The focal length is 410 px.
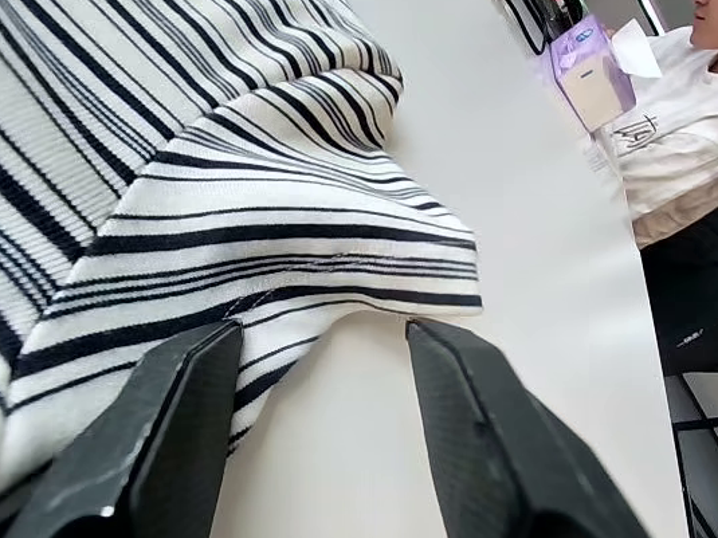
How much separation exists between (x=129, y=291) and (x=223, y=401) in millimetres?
30

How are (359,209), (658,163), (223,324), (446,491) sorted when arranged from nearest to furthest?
(446,491) → (223,324) → (359,209) → (658,163)

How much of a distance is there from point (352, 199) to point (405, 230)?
0.023m

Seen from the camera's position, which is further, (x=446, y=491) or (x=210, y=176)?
(x=210, y=176)

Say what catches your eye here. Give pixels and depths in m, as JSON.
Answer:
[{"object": "sleeve", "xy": [306, 247], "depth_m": 0.114}, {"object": "small lilac box", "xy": [591, 81], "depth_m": 0.592}]

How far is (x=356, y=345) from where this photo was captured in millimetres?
123

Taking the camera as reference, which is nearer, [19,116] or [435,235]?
[19,116]

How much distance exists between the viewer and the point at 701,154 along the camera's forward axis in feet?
2.513

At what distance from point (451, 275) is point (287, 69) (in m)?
0.091

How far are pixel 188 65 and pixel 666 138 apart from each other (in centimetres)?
91.4

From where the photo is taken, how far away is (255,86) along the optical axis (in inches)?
5.10

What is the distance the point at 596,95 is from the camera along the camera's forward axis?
1.984ft

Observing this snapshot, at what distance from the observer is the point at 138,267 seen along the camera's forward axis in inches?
3.31

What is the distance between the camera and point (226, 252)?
0.324ft

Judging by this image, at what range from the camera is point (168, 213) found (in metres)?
0.093

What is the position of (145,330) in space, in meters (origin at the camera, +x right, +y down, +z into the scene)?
(-0.044, 0.013, 0.080)

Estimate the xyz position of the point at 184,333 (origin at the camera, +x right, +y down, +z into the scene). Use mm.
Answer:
(-38, 14, 85)

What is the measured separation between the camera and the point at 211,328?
8.9 centimetres
